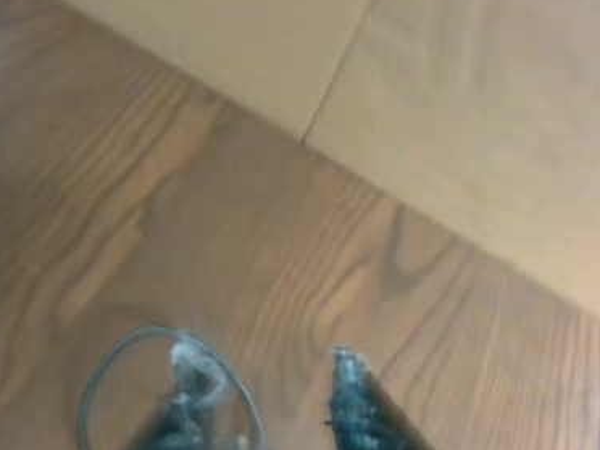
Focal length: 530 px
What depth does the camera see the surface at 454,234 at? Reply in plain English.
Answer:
The camera is 54.9 centimeters from the surface at 454,234.
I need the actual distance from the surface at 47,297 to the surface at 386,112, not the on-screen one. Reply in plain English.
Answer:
32.9 centimeters or so.
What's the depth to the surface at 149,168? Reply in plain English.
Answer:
Somewhere near 48.1 centimeters.
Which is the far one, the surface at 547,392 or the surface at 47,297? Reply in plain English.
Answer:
The surface at 547,392 sits farther back.
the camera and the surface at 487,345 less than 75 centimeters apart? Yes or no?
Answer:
Yes.
